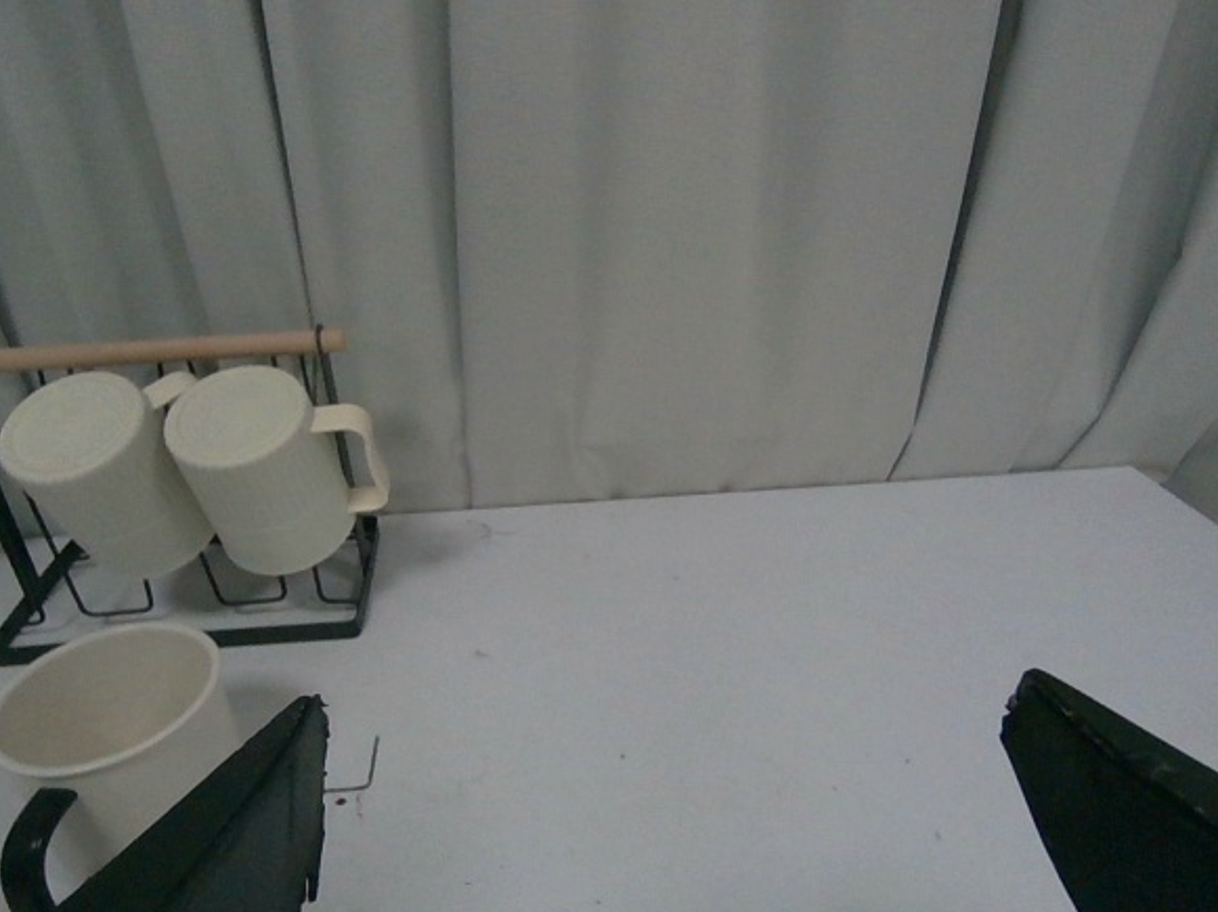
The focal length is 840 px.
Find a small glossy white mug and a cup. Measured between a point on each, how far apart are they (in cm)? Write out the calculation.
Small glossy white mug: at (118, 718), depth ≈ 40.6 cm
Cup: at (250, 445), depth ≈ 42.1 cm
Offset in the image plane ≈ 14.8 cm
Depth offset = 42.1 - 40.6 = 1.5 cm
Distance = √(offset in the image plane² + depth offset²) = √(14.8² + 1.5²) = 14.9 cm
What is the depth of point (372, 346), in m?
0.556
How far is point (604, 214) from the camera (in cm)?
51.5
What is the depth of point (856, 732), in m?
0.444
